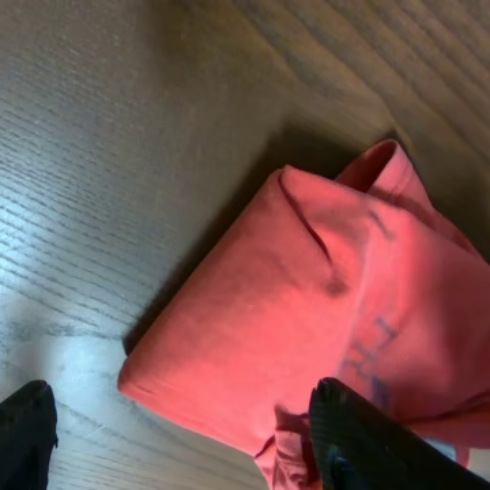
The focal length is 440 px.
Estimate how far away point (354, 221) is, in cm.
22.5
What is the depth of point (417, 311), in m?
0.24
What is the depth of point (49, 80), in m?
0.22
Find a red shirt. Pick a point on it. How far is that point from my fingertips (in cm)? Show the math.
Where the fingertips would meet: pixel (179, 402), depth ≈ 9.5 cm
Red shirt: pixel (343, 313), depth ≈ 23.2 cm
Ahead = object depth - fingertip depth = 23.2 - 9.5 = 13.7 cm
Right of the fingertips ≈ 8.5 cm
Down from the fingertips ≈ 0.2 cm
Distance = √(ahead² + right² + down²) = √(13.7² + 8.5² + 0.2²) = 16.1 cm
